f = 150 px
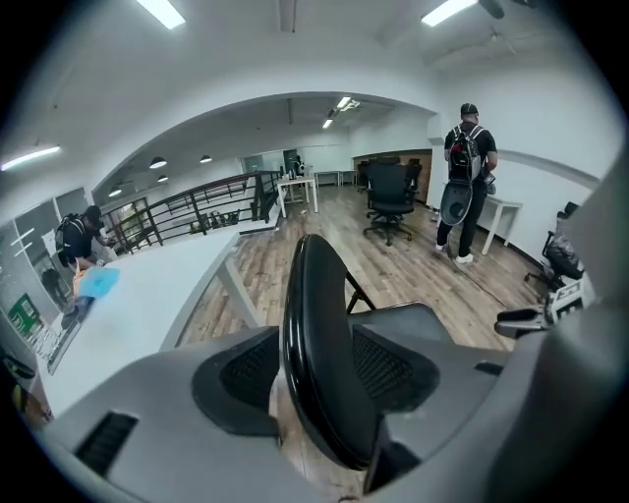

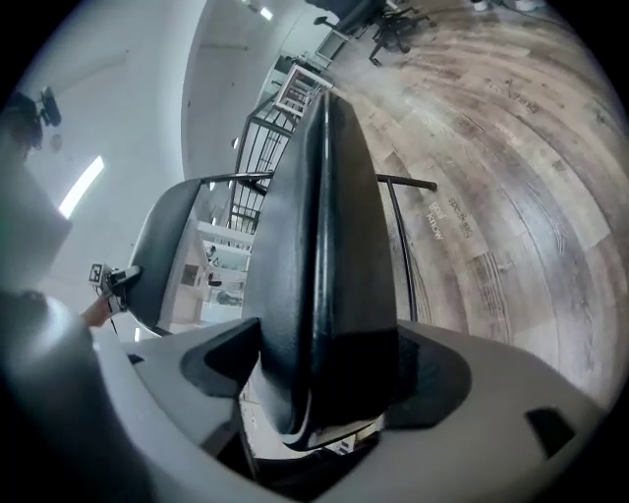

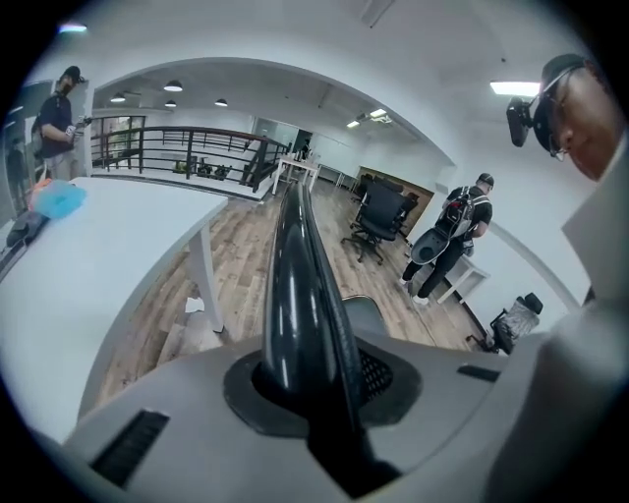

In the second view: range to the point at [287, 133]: 2.18 metres
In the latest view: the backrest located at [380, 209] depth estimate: 2.08 metres
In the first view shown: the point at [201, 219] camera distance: 2.41 metres
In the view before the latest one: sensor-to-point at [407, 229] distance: 0.45 metres
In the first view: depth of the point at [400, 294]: 1.10 metres
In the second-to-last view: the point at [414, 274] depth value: 0.40 metres
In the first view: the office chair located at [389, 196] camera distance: 1.95 metres
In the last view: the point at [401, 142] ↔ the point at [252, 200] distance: 5.29 metres
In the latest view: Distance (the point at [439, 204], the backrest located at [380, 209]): 2.05 metres
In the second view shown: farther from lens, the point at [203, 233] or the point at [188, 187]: the point at [203, 233]
